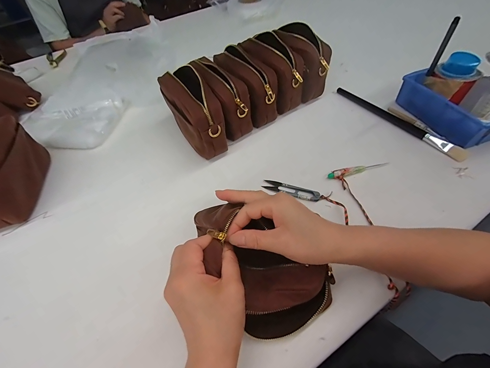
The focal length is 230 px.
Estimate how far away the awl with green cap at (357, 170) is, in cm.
42.0
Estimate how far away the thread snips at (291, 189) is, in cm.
41.0
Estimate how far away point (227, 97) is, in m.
0.455
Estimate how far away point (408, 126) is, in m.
0.491
